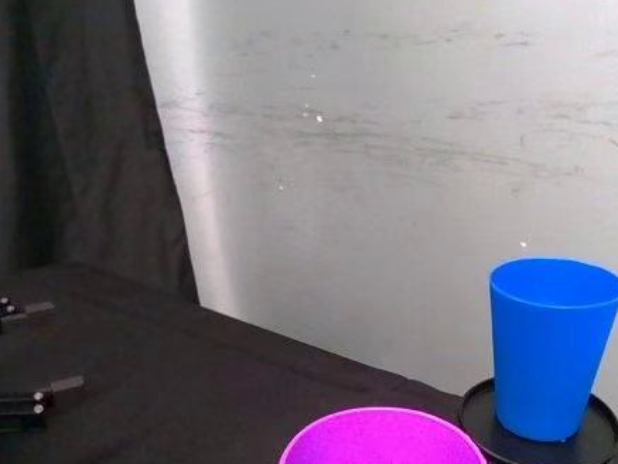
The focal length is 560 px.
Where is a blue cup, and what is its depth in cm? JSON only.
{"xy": [555, 307], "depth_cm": 24.6}
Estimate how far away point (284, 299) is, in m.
1.015
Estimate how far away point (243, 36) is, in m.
0.841
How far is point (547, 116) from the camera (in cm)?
63.2
